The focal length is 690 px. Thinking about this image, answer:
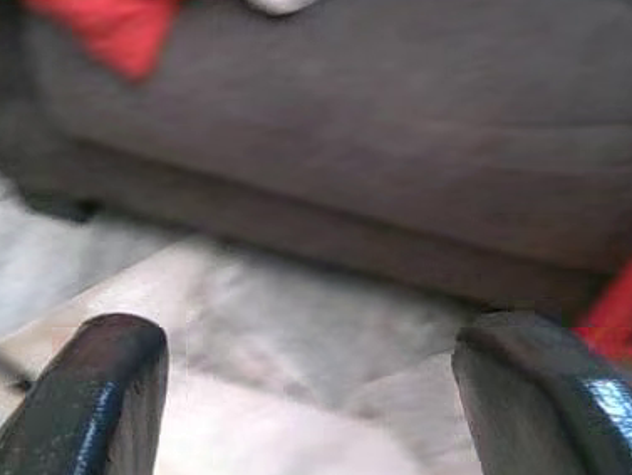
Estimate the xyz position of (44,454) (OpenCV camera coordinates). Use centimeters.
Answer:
(-2.5, 2.0, 6.0)

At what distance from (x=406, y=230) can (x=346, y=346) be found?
0.657 feet

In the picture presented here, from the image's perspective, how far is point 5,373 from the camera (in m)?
0.824

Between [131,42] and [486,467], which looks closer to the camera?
[486,467]

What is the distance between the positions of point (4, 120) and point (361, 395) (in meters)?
0.606

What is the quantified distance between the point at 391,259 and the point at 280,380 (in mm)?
215

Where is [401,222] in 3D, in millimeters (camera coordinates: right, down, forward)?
(98, -16, 802)

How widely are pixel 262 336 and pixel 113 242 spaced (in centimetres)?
29.7

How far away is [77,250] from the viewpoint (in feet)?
3.362

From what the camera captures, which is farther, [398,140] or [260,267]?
[260,267]

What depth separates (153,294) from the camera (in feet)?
3.189

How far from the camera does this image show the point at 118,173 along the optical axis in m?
0.908

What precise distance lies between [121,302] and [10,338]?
15.9 centimetres

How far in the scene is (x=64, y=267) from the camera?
3.286 ft

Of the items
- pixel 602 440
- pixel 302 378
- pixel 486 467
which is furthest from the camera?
pixel 302 378

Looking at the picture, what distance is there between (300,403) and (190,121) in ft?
1.236

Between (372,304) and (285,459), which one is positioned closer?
(285,459)

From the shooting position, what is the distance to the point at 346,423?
33.28 inches

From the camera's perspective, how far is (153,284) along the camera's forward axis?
98.4cm

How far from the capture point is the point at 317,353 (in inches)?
35.88

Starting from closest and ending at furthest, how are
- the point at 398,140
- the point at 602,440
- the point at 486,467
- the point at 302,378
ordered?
1. the point at 602,440
2. the point at 486,467
3. the point at 398,140
4. the point at 302,378

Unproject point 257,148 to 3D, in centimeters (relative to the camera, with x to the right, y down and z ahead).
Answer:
(-6.9, -10.1, 79.2)

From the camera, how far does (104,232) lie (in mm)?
1055
